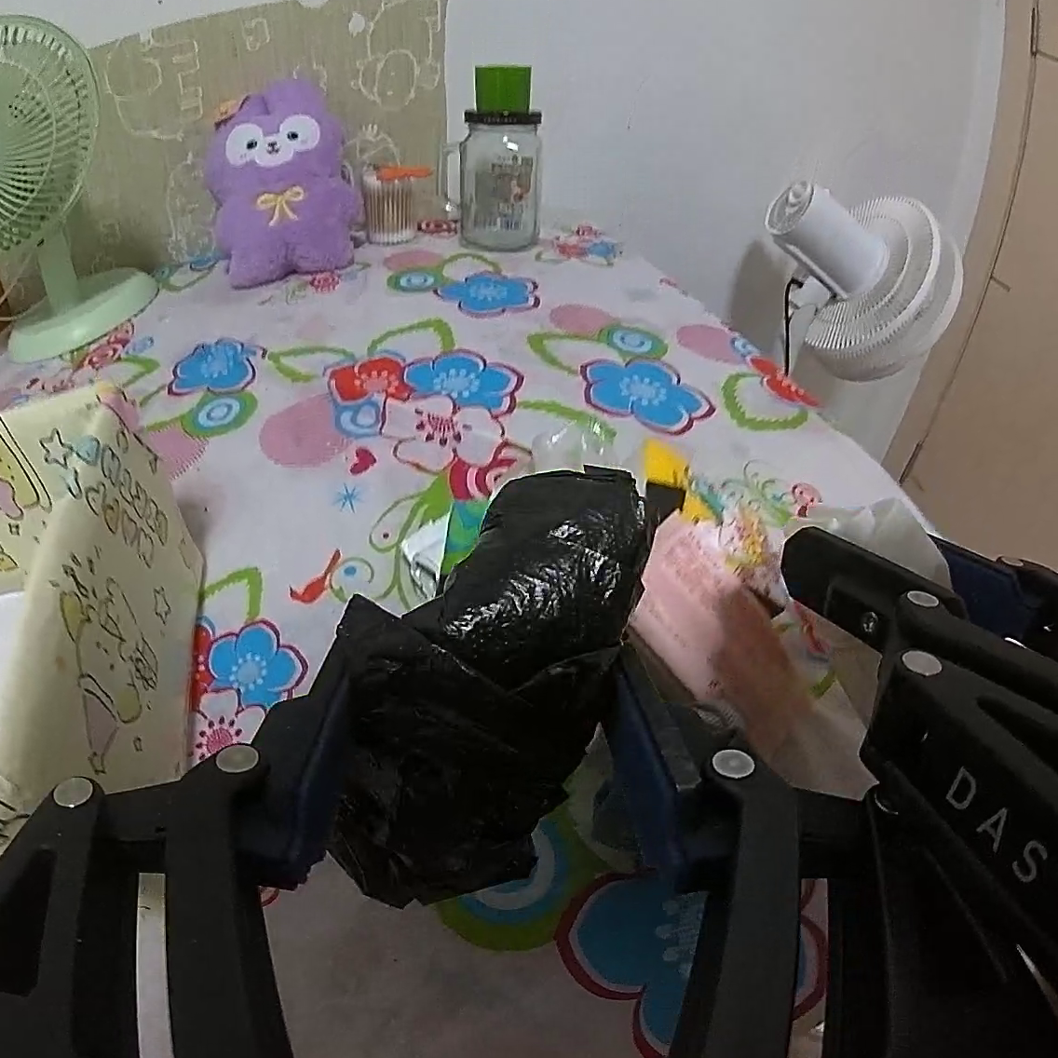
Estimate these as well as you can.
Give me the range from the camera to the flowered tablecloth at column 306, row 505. Approximately 10 inches.
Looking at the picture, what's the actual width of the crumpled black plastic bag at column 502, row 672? Approximately 2 inches.
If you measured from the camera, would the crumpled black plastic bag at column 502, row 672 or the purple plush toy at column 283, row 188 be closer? The crumpled black plastic bag.
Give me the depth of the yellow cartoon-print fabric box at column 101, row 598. Approximately 5 inches.
